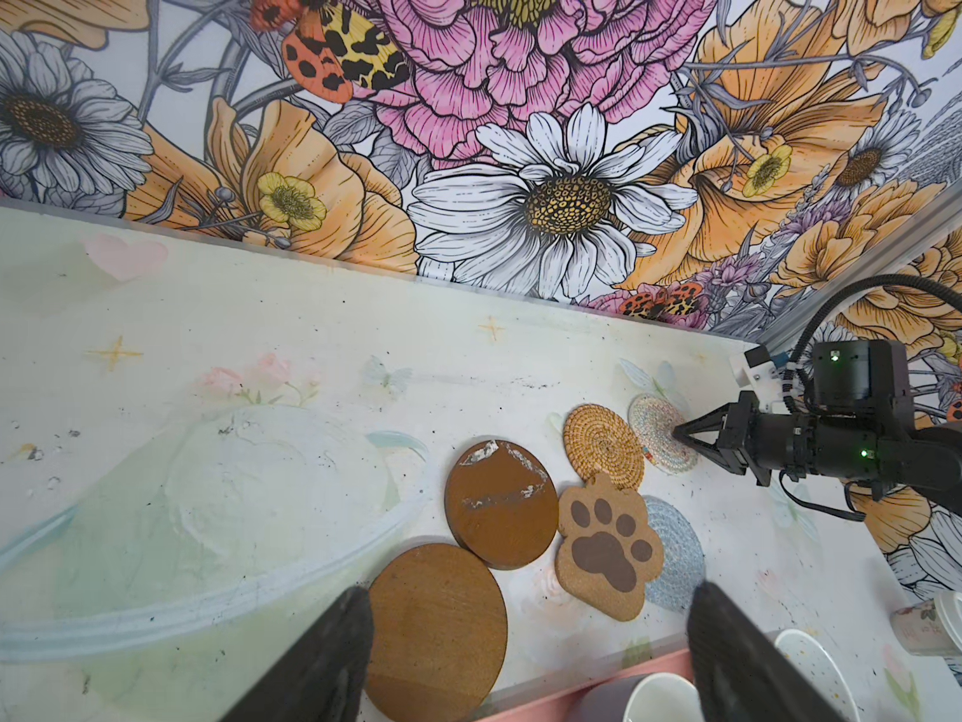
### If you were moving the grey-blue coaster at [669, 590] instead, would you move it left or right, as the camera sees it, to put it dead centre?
Left.

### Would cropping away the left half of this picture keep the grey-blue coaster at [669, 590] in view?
Yes.

